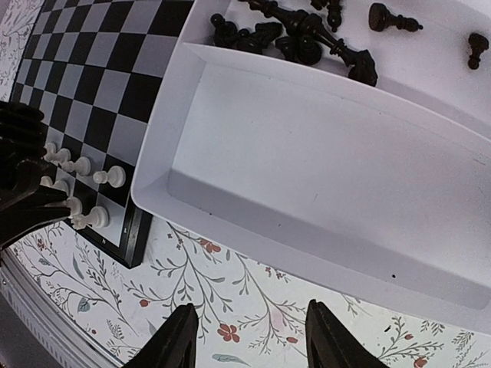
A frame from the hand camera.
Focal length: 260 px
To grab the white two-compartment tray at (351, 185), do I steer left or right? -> Right
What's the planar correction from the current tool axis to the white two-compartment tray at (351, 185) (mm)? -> Right by 61 mm and up by 23 mm
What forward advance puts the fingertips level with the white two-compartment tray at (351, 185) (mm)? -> 70 mm
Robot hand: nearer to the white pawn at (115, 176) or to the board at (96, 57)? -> The white pawn
